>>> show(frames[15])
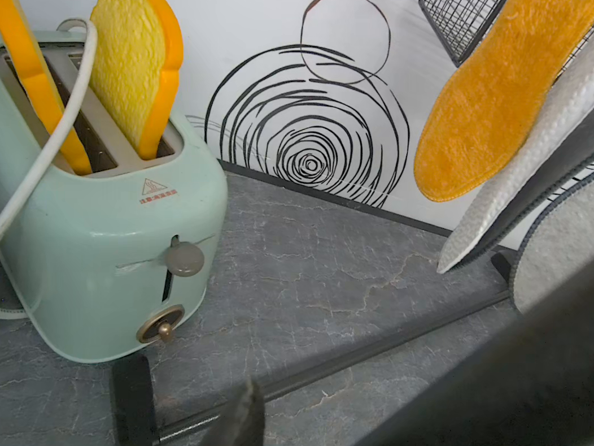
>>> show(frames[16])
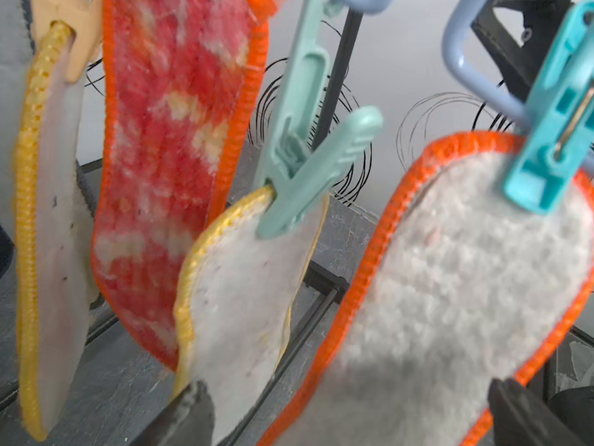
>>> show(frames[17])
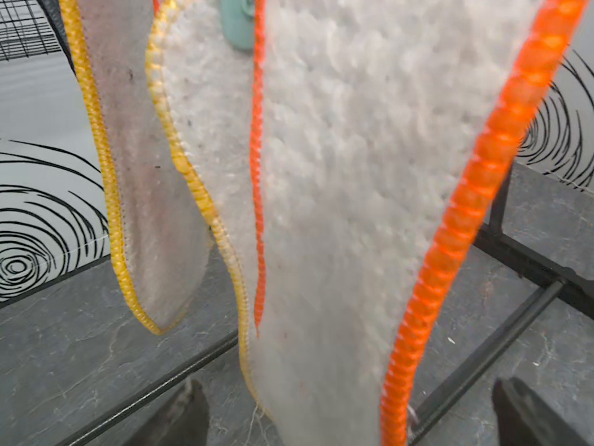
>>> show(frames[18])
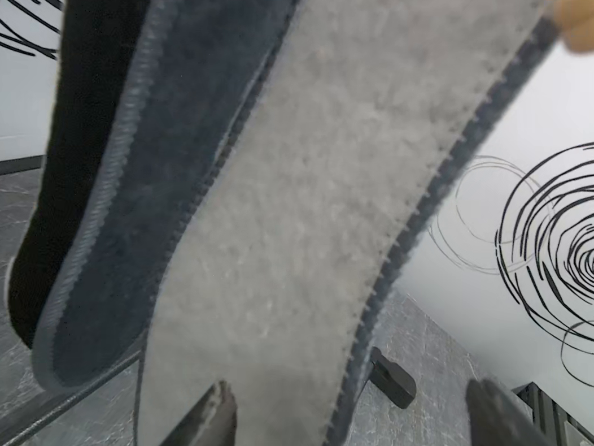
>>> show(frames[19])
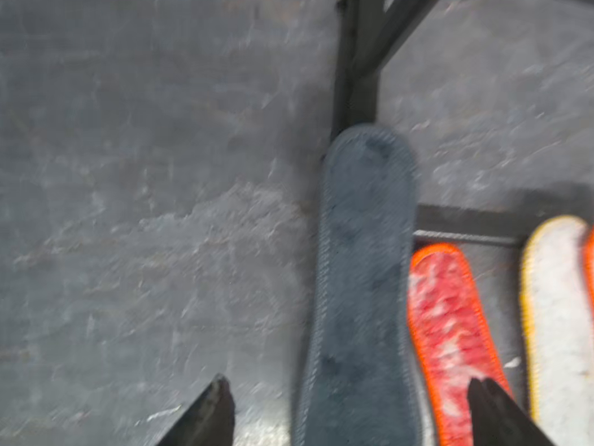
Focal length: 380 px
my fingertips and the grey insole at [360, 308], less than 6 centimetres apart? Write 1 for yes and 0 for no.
0
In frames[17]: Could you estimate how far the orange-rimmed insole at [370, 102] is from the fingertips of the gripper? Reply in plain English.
Straight-line range from the fingertips to the orange-rimmed insole at [370, 102]: 6.9 centimetres.
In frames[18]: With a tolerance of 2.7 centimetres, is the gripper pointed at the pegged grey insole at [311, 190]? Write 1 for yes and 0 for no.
0
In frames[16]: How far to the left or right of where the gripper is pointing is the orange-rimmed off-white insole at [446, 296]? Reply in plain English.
In the left-right direction, the orange-rimmed off-white insole at [446, 296] is displaced from the claw by 2.6 centimetres to the right.
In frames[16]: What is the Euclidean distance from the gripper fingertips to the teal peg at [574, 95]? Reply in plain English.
From the end effector fingertips to the teal peg at [574, 95] it is 8.7 centimetres.
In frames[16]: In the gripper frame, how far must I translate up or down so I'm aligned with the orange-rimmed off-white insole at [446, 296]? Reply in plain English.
Viewed through the wrist-mounted camera, the orange-rimmed off-white insole at [446, 296] is displaced vertically from the gripper's boresight by 1.6 centimetres up.
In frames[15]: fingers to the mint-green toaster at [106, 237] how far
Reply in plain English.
From the end effector fingertips to the mint-green toaster at [106, 237] it is 20.2 centimetres.
